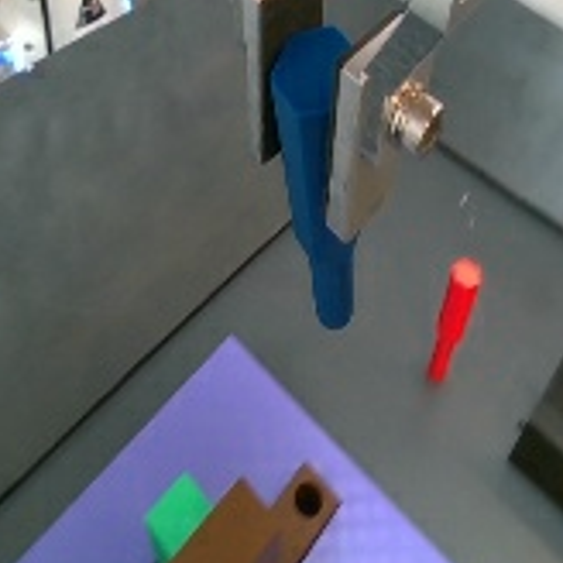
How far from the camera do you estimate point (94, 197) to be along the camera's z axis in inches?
17.91

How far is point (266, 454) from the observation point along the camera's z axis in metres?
0.38

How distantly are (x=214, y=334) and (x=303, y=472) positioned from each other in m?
0.17

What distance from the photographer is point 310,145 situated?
0.13m

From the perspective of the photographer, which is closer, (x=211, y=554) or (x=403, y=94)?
(x=403, y=94)

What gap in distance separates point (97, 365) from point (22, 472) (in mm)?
83

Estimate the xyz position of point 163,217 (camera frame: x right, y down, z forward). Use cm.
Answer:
(-10.8, -4.3, 49.0)

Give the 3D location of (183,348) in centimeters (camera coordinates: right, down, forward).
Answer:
(-8.9, 4.6, 49.3)

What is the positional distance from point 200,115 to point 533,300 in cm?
35.8

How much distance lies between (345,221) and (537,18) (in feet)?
1.94

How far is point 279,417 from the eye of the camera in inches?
15.69

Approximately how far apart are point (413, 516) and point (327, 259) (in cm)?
30.0

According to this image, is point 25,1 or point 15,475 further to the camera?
point 25,1

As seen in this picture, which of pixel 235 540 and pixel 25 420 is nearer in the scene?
pixel 235 540

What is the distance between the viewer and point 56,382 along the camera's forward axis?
0.43 meters

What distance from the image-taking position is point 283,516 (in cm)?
34.9

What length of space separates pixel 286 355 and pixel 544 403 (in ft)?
0.75

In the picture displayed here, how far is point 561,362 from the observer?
46.2cm

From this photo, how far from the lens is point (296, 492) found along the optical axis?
0.36 metres

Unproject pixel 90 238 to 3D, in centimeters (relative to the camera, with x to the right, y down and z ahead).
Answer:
(-16.1, -2.7, 45.2)

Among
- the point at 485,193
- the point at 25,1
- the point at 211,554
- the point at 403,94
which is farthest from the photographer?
the point at 485,193

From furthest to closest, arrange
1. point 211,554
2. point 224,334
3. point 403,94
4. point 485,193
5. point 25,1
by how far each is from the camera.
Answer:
1. point 485,193
2. point 25,1
3. point 224,334
4. point 211,554
5. point 403,94

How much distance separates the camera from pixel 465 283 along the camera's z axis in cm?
41.0
